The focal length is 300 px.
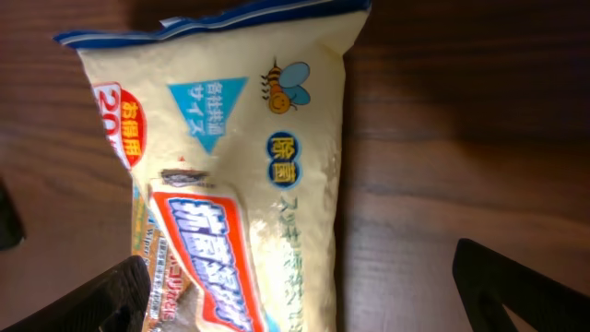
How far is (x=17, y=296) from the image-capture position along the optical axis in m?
0.252

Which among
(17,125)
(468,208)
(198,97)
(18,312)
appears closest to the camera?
(198,97)

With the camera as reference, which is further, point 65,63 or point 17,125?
point 17,125

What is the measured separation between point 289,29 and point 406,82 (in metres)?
0.059

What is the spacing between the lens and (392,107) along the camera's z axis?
0.133 m

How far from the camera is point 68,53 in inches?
7.08

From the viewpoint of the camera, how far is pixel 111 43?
115 mm

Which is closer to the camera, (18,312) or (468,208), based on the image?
(468,208)

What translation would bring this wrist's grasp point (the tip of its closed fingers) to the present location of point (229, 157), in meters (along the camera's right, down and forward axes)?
(-0.023, -0.038, 0.015)

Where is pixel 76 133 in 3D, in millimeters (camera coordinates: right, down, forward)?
(-139, -20, 192)

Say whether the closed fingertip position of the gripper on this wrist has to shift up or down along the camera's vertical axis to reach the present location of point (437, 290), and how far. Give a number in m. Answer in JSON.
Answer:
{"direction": "down", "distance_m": 0.026}

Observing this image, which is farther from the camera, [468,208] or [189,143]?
[468,208]

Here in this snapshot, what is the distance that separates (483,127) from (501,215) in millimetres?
40

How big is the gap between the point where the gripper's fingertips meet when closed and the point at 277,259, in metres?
0.025

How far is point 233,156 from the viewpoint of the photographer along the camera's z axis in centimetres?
11.0

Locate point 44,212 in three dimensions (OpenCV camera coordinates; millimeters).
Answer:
(-182, 35, 218)

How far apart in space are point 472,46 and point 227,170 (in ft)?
0.357

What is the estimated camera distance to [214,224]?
0.119 metres

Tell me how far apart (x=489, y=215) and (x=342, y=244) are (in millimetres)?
68

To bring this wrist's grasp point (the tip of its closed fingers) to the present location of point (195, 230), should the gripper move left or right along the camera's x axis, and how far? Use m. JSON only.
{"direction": "left", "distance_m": 0.040}

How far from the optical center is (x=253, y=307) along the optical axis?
0.131 m

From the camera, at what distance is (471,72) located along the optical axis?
0.398ft

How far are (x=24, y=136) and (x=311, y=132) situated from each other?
21.8 centimetres

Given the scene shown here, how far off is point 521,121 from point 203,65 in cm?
12.6

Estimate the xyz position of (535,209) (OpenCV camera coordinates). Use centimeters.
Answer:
(10.3, 1.9, 12.5)

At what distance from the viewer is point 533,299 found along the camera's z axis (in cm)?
6.4

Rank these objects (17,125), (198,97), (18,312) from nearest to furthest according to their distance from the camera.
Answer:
(198,97)
(17,125)
(18,312)
